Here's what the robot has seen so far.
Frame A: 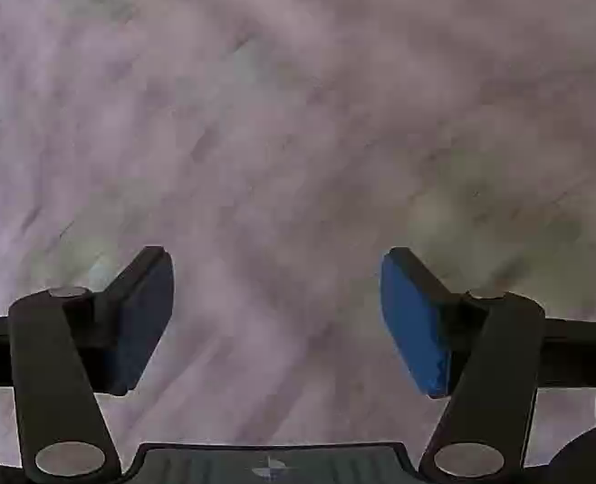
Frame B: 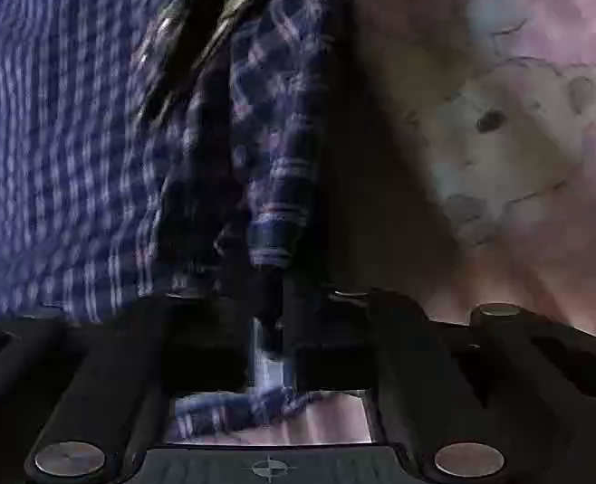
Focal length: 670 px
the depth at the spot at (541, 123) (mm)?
171 millimeters

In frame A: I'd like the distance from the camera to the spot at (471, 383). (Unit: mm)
79 millimeters

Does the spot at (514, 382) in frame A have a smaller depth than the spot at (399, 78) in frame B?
yes

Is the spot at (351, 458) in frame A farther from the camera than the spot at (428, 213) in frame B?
no

